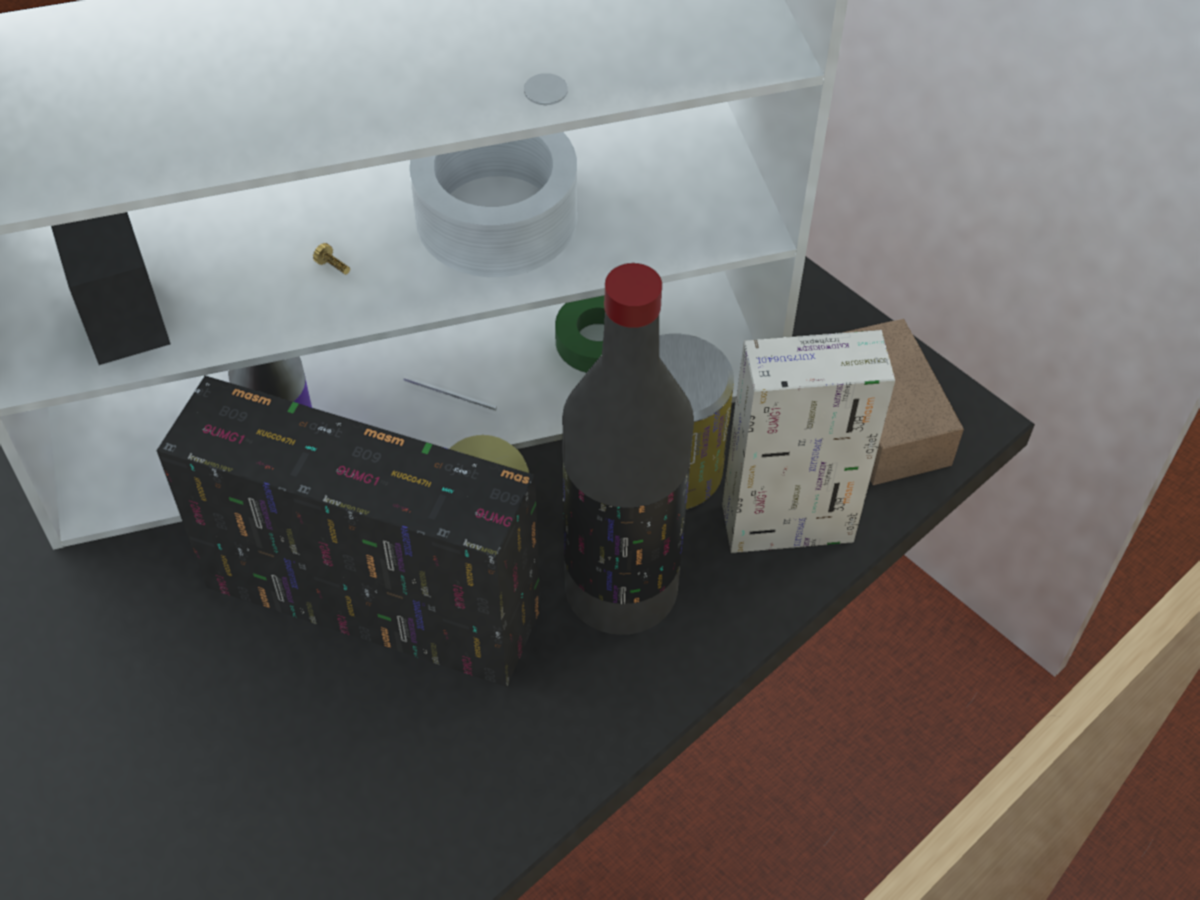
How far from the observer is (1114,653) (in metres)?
0.926

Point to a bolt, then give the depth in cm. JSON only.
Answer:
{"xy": [327, 256], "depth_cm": 102.1}

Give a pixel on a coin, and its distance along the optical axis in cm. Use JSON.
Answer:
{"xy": [545, 89], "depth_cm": 91.1}

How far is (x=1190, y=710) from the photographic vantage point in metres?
1.904

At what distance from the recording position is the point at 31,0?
2.642 m

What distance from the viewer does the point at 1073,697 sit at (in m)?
0.909

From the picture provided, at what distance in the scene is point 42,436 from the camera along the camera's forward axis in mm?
1095

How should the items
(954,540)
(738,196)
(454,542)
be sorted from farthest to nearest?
(954,540), (738,196), (454,542)

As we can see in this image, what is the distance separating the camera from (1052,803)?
1.029 meters

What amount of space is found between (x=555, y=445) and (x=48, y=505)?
0.345m

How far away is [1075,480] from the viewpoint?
1.685 meters

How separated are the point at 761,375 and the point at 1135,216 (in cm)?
62.0

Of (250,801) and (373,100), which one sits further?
(250,801)

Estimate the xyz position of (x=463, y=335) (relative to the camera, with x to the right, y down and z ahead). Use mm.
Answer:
(-101, -85, 1187)

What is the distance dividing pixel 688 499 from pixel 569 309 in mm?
182

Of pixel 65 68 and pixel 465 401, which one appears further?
pixel 465 401

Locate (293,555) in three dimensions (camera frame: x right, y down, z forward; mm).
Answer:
(-188, 65, 983)

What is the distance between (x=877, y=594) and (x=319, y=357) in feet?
3.342

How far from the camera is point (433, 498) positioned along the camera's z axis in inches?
36.19
